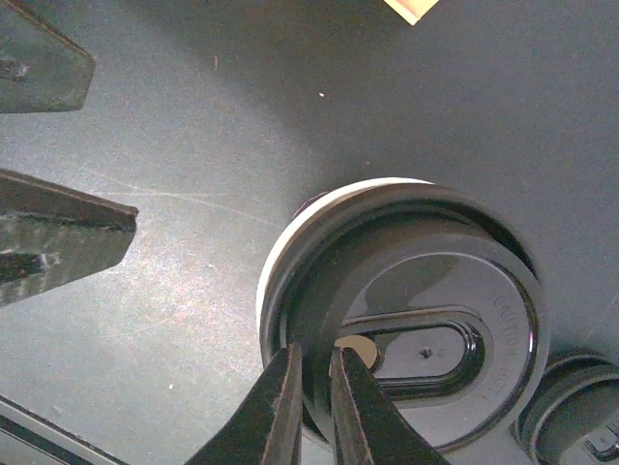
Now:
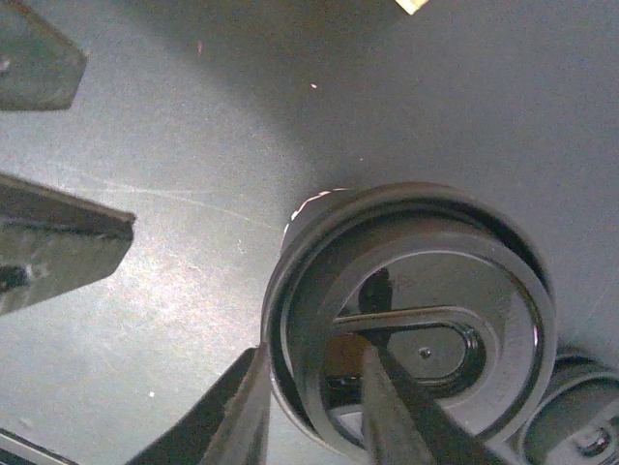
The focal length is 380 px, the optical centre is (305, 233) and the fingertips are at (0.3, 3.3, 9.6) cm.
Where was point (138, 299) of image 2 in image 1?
[159, 296]
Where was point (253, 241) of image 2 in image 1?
[265, 241]
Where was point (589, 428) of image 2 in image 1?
[603, 430]
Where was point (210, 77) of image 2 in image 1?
[225, 89]
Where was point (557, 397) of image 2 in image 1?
[570, 397]
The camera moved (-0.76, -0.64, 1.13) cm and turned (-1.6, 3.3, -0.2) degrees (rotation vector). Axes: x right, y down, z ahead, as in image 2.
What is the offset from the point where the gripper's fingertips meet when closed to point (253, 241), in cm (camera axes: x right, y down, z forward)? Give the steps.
Match in image 1: (265, 241)
Lens distortion: small
Without the rotation = (265, 241) rotated by (1.6, -3.3, 0.2) degrees = (243, 230)
Shift in y = 230 − 241 = -11 px
Pixels from centre = 230 − 233 = -3 px
Depth = (focal length × move down − pixels from centre × move ahead) / shift = (380 × (-0.64) − (-3) × 1.13) / (-11) = (-243.2 − (-3.39)) / (-11) = -239.81 / (-11) = 21.8 cm
Right of the camera = (x − centre x) × depth / focal length = (253 − 305) × 21.8 / 380 = -3.0 cm
Down from the camera = (y − centre y) × depth / focal length = (241 − 233) × 21.8 / 380 = 0.5 cm
From the fingertips = (right, down, depth) − fingertips = (-3.0, 0.5, 21.8) − (0.3, 3.3, 9.6) = (-3.3, -2.8, 12.2) cm
Between the fingers? no
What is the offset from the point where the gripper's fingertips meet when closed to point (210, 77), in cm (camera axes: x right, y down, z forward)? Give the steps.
Match in image 1: (225, 89)
Lens distortion: small
Without the rotation = (225, 89) rotated by (1.6, -3.3, 0.2) degrees = (201, 74)
Shift in x = 201 − 210 = -9 px, too small to triangulate
Estimated depth ≈ 19.4 cm
Right of the camera = (x − centre x) × depth / focal length = (210 − 305) × 19.4 / 380 = -4.8 cm
Down from the camera = (y − centre y) × depth / focal length = (77 − 233) × 19.4 / 380 = -8.0 cm
From the fingertips = (right, down, depth) − fingertips = (-4.8, -8.0, 19.4) − (0.3, 3.3, 9.6) = (-5.1, -11.3, 9.8) cm
Between the fingers? no
